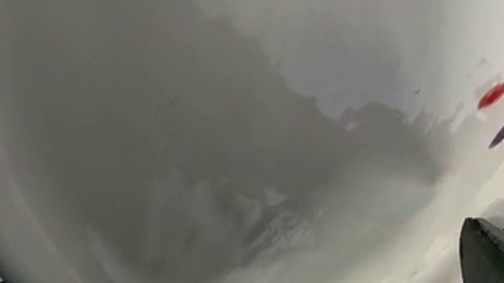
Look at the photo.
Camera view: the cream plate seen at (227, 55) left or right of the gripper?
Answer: left
